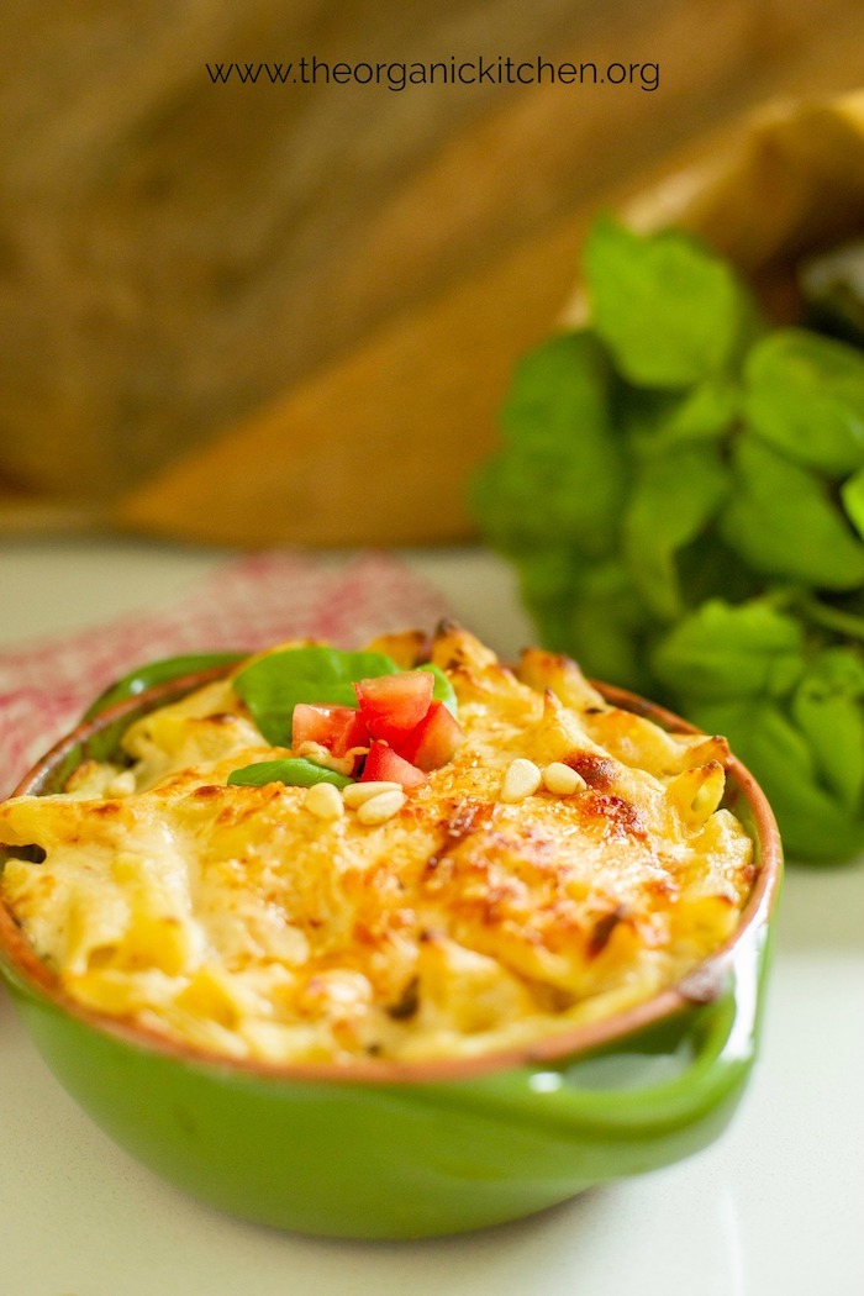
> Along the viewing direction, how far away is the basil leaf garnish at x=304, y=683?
44.6 cm
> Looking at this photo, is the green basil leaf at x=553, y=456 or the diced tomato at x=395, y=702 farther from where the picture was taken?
the green basil leaf
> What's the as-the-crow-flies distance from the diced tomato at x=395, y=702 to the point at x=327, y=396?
31.8 cm
